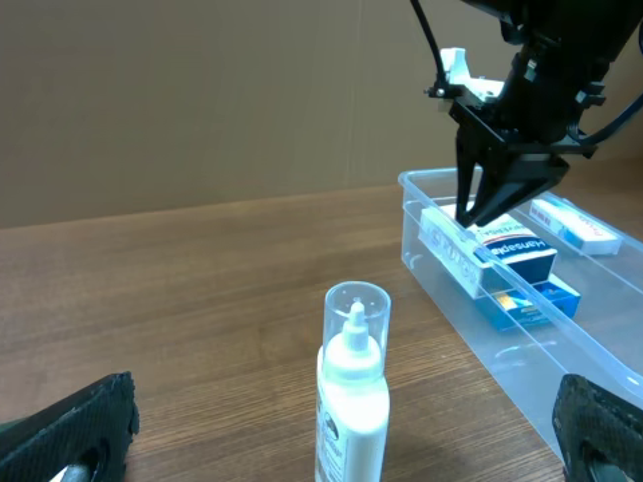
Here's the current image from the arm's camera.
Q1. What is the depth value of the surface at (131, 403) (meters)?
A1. Close to 0.099 m.

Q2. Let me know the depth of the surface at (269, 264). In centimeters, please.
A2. About 47.9 cm.

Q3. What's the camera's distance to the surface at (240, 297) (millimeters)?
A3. Roughly 428 mm from the viewpoint.

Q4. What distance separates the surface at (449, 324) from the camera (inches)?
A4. Estimated at 15.3 in.

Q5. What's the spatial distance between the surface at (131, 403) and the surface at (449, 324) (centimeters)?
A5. Best guess: 33.2 cm.

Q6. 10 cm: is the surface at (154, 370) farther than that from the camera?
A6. Yes.

